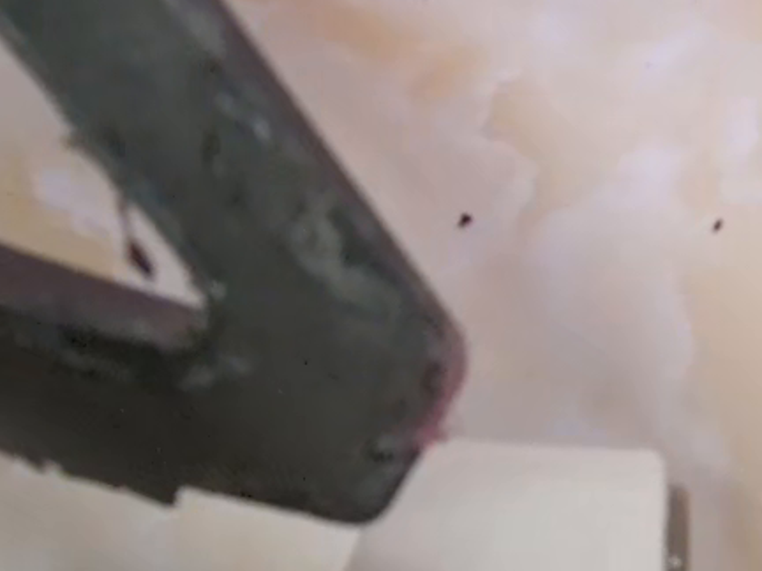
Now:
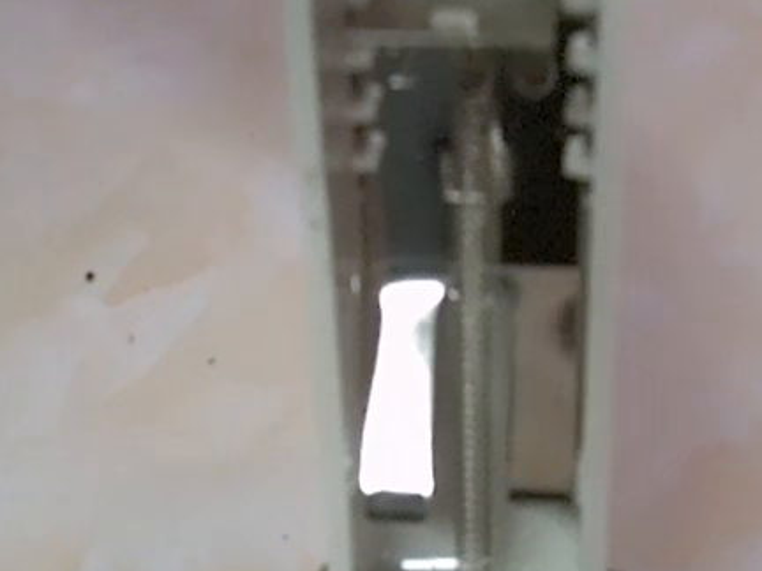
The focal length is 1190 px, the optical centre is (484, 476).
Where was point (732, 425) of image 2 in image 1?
out of view
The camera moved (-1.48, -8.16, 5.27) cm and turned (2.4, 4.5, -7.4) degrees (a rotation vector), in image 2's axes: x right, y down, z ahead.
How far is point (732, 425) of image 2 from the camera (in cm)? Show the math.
Same point in image 1: out of view, so can't triangulate
Estimated depth ≈ 13.6 cm
